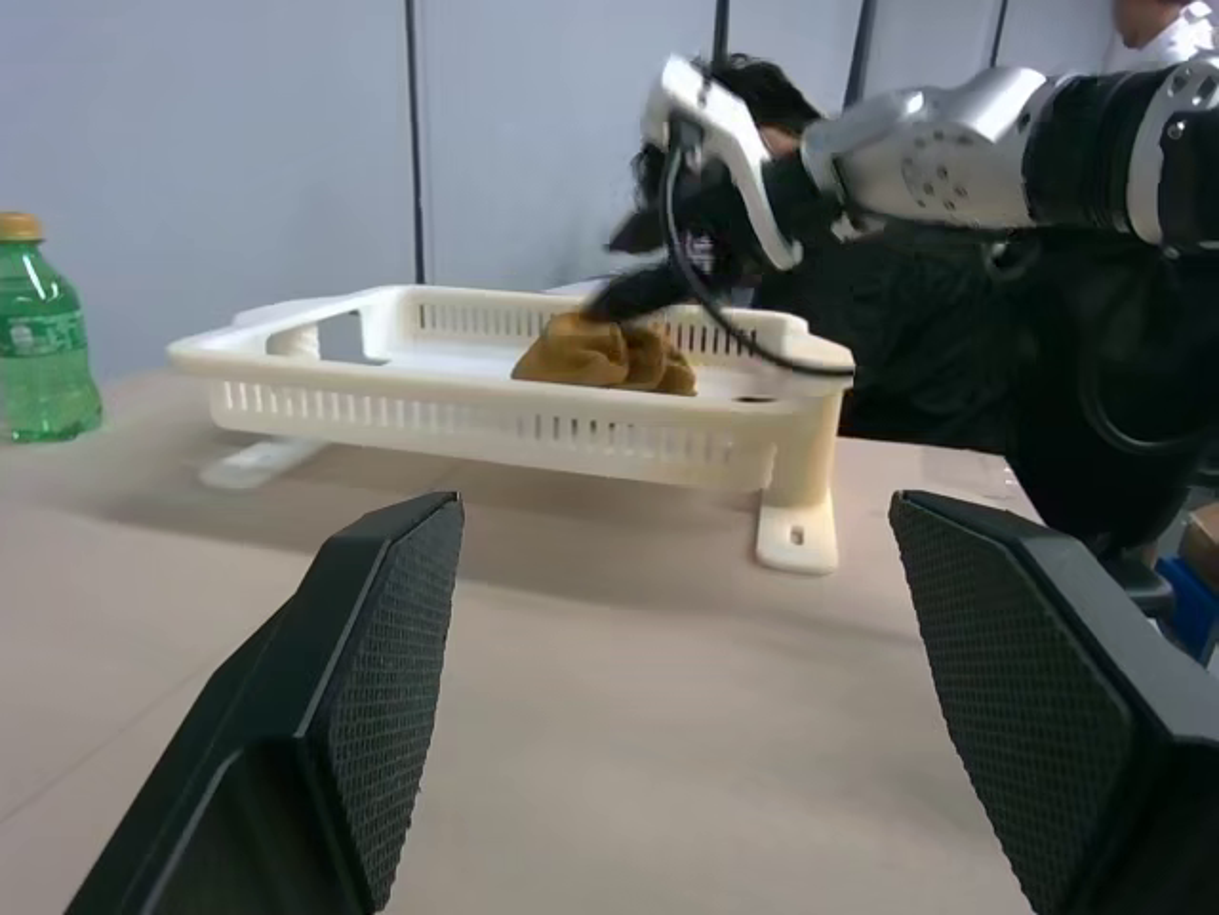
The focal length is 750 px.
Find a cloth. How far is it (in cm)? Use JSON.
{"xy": [578, 351], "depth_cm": 42.2}
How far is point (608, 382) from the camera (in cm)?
42.3
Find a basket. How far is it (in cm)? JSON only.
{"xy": [439, 391], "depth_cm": 37.4}
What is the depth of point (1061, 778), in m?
0.065
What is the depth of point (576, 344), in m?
0.423
